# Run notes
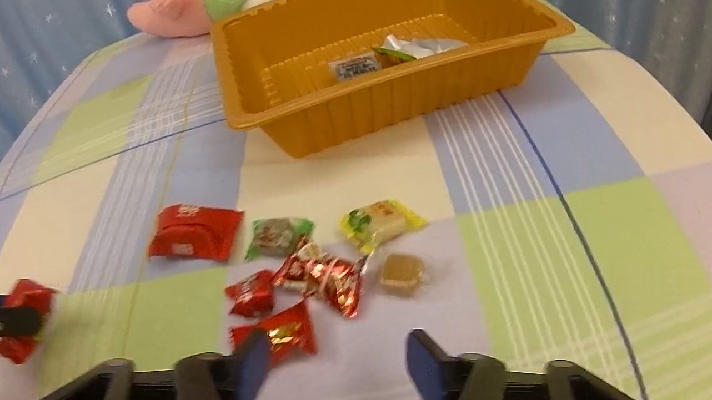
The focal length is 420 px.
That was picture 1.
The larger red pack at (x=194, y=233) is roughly 3.5 cm across.
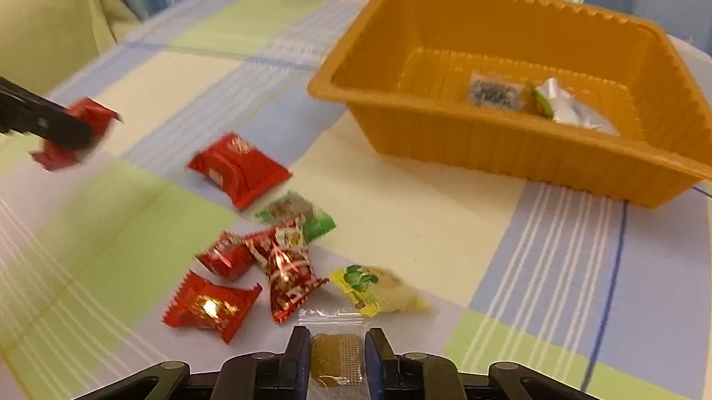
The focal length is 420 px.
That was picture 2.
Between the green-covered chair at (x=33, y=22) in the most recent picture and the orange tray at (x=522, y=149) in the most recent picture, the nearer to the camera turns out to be the orange tray.
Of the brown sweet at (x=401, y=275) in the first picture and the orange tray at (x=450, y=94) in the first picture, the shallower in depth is the brown sweet.
